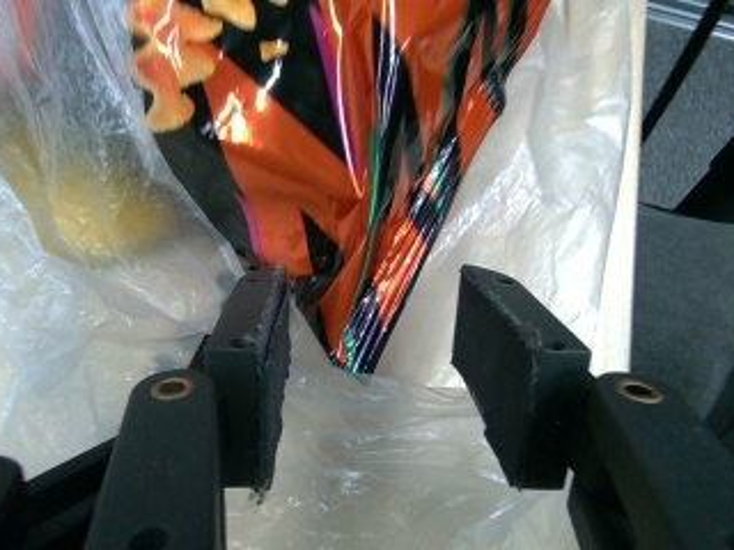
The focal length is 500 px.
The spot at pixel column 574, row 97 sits 17.8 cm from the camera.
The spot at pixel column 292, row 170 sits 10.8 cm from the camera.
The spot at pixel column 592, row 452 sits 7.2 cm from the camera.
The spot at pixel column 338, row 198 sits 11.3 cm from the camera.
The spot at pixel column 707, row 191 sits 42.1 cm from the camera.
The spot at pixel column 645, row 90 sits 103.4 cm from the camera.
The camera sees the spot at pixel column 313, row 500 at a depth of 12.6 cm.
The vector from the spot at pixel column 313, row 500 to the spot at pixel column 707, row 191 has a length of 43.1 cm.
